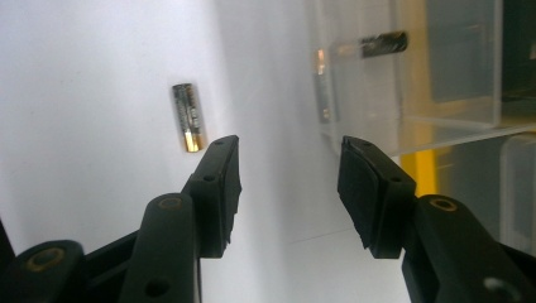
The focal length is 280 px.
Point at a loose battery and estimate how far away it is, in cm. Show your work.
Location: (188, 116)
Edges: (182, 83), (197, 151)
Apparent span = √((197 - 182)² + (151 - 83)²) = 70 px
Actual span ≈ 4.9 cm
Depth = focal length · actual span / apparent span = 280 · 4.9 / 70 = 19.6 cm
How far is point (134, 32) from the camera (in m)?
0.193
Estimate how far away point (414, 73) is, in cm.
21.1
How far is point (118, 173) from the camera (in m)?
0.209
